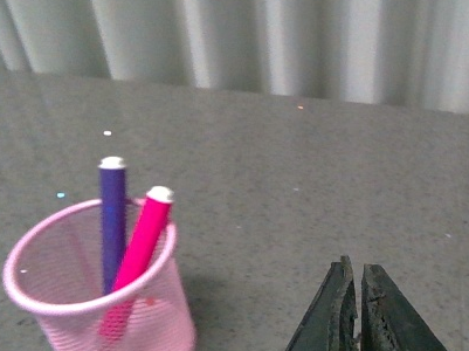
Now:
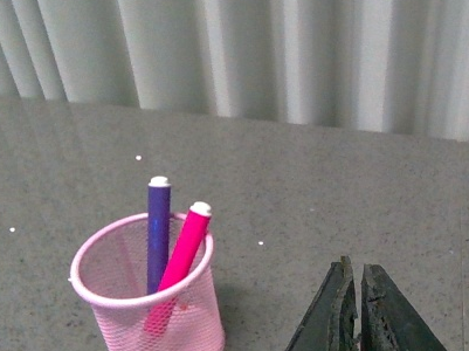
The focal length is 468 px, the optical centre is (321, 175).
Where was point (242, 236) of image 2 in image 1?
[218, 220]
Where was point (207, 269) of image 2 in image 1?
[170, 263]
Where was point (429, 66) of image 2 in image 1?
[424, 31]
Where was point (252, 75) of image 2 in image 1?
[231, 42]
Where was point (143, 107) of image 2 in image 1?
[114, 77]
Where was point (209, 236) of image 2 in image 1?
[172, 225]
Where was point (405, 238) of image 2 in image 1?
[397, 220]
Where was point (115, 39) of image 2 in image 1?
[81, 3]
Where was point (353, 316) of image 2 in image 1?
on the gripper
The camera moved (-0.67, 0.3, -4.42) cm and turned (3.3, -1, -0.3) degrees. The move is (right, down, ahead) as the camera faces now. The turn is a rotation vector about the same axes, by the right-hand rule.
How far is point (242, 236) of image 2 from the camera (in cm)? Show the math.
Same point in image 1: (218, 220)
Lens distortion: small
Without the rotation = (218, 220) rotated by (-3.3, 1, 0.3) degrees = (226, 247)
Shift in x = 226 - 242 = -16 px
Pixels from centre = 226 - 321 = -95 px
Depth = (focal length * move right - pixels from centre * move ahead) / shift = (468 * (-0.67) - (-95) * (-4.42)) / (-16) = (-313.56 - 419.9) / (-16) = -733.46 / (-16) = 45.8 cm
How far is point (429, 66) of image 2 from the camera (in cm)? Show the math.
Same point in image 1: (424, 31)
Lens distortion: small
Without the rotation = (424, 31) rotated by (-3.3, 1, 0.3) degrees = (432, 60)
Shift in y = 60 - 66 = -6 px, too small to triangulate
Depth ~ 63.6 cm
